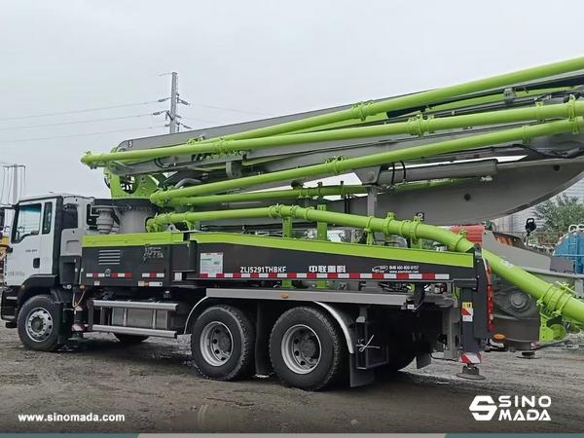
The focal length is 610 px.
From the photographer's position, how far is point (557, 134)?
6.68 metres

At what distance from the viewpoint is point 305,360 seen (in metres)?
7.59

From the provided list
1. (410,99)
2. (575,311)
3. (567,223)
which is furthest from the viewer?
(567,223)

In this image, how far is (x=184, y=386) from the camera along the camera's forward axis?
7789 millimetres

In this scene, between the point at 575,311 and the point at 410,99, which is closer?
the point at 575,311

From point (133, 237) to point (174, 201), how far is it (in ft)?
2.77

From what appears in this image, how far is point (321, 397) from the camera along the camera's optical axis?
7.13m

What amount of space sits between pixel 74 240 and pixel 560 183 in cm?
786

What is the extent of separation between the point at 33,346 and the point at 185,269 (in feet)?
12.4

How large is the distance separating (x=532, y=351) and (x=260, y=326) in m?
3.36

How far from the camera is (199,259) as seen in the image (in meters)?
8.65

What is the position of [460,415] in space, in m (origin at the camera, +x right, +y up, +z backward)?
(1.82, -2.11, -6.53)

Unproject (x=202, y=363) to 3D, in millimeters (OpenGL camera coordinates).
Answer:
(-1224, -1987, -8336)

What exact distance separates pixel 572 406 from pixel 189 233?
5463 millimetres

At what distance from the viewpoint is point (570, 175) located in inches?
277

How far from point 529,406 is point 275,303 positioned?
3.30 metres

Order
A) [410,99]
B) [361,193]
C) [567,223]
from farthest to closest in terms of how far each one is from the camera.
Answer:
[567,223]
[361,193]
[410,99]

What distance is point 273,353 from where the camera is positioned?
768cm

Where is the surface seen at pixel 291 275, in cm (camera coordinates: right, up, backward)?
(-1, -73, -777)

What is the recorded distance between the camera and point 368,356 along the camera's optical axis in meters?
7.22

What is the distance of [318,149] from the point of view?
8273 millimetres

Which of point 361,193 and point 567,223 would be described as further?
point 567,223

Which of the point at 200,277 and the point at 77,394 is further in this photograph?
the point at 200,277
